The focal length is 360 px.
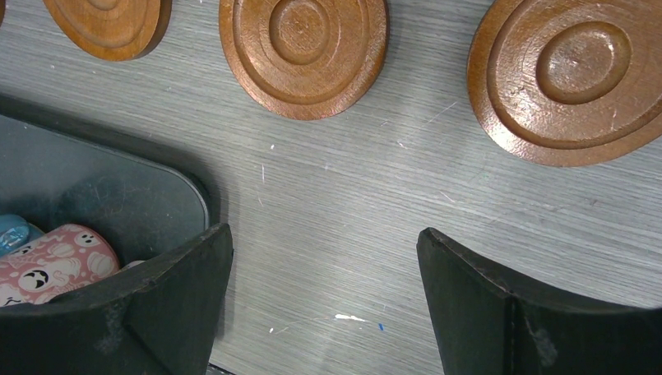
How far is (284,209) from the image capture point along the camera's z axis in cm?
28.8

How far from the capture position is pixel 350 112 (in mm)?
237

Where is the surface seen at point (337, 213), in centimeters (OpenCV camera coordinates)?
(0.5, 2.0, 27.4)

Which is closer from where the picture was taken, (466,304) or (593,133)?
(466,304)

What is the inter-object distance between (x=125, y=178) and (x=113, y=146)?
1.20 inches

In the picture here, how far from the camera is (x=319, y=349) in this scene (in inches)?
13.58

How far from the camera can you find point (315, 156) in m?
0.26

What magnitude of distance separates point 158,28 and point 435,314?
253mm

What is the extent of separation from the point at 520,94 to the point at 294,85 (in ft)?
0.44

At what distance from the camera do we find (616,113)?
0.18m

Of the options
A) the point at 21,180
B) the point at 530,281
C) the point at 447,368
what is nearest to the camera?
the point at 530,281

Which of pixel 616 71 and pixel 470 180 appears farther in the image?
pixel 470 180

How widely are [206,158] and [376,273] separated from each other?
0.17m

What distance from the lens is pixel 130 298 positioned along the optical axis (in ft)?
0.24

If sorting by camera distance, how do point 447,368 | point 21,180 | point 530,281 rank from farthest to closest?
1. point 21,180
2. point 447,368
3. point 530,281

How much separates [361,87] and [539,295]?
6.65 inches

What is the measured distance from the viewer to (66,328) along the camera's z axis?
0.06 meters

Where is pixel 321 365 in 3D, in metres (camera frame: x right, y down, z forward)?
(-0.009, 0.179, 0.354)

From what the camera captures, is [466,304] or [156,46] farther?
[156,46]

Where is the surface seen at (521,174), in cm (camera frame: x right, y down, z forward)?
(11.9, -0.8, 22.0)

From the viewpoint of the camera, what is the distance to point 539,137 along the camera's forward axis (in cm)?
20.1

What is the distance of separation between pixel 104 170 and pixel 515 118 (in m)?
0.34

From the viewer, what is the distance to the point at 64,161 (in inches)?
13.54
